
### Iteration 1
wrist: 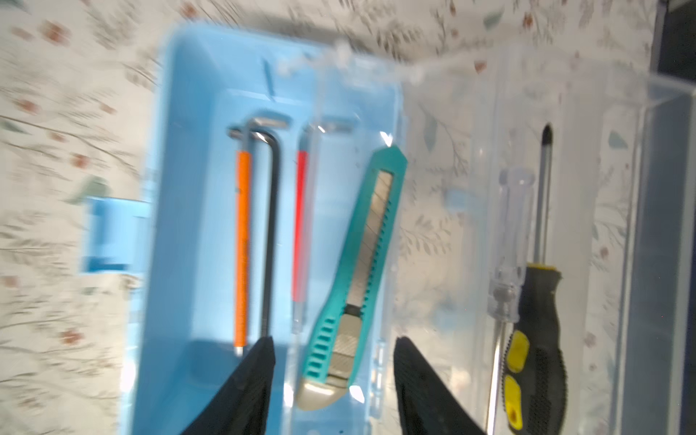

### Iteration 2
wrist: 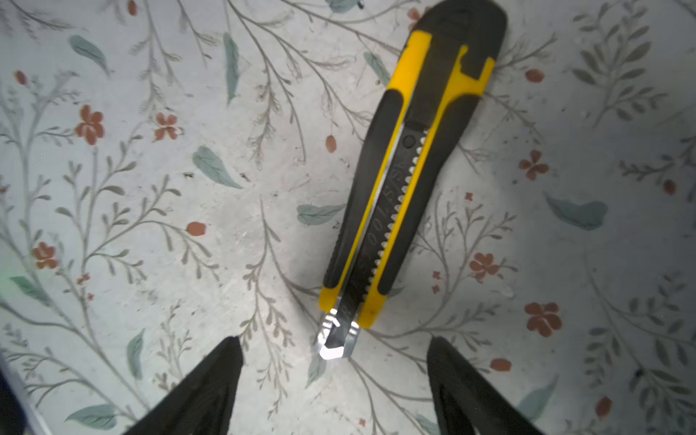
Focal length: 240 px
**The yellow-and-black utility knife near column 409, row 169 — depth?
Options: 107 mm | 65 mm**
107 mm

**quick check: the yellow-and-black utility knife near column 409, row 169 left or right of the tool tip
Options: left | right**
right

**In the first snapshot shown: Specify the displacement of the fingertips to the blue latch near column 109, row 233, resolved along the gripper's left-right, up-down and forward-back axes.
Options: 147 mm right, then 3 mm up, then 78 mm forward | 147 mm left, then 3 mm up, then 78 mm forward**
147 mm left, then 3 mm up, then 78 mm forward

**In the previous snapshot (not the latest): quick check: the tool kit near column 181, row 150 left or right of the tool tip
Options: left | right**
left

